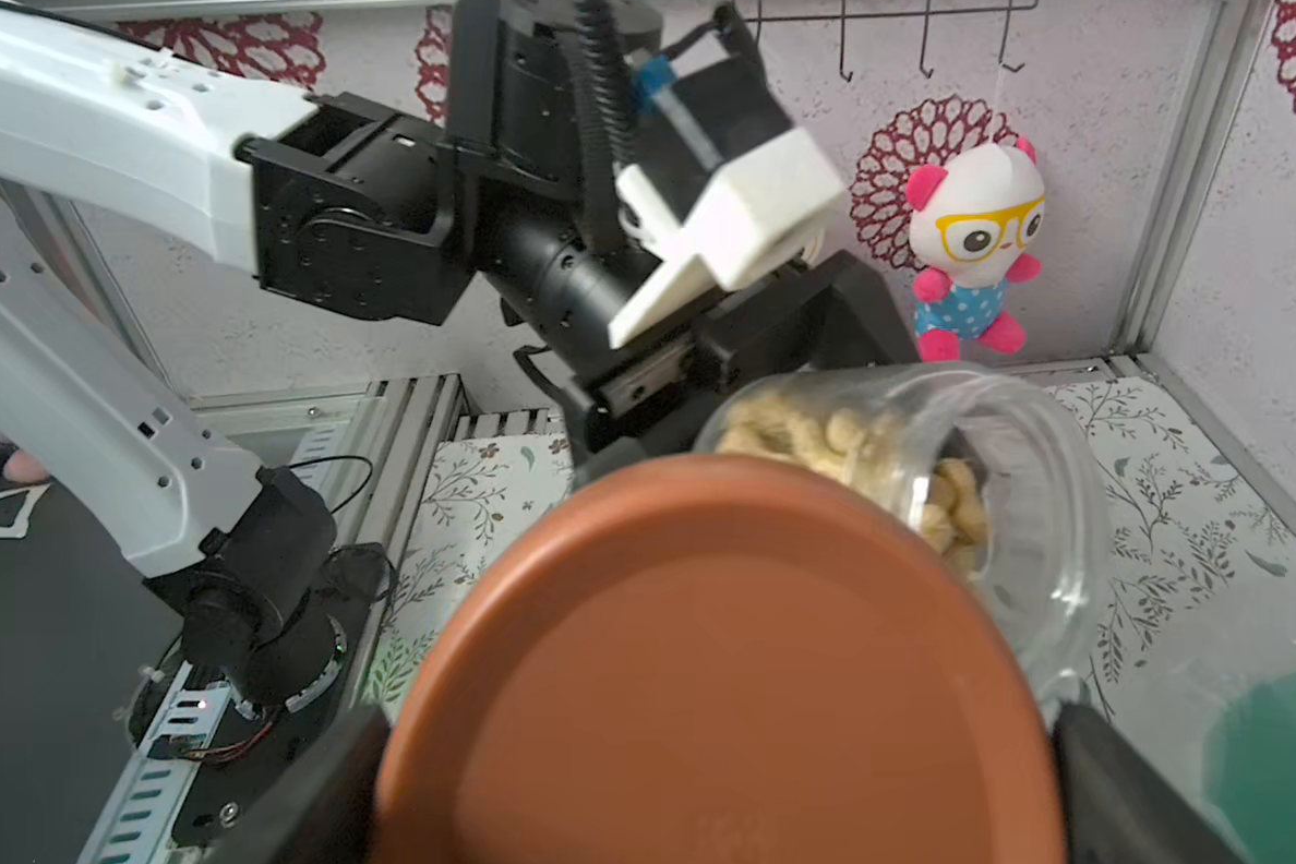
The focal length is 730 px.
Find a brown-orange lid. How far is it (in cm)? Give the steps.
Location: (720, 789)
Endpoints: (395, 730), (1043, 730)
Size in pixels = 1043 - 395 = 648 px
True size ≈ 7.2 cm
Distance = focal length * true size / size in pixels = 730 * 7.2 / 648 = 8.1 cm
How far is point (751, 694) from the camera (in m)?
0.082
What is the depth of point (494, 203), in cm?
26.5
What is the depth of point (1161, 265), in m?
0.750
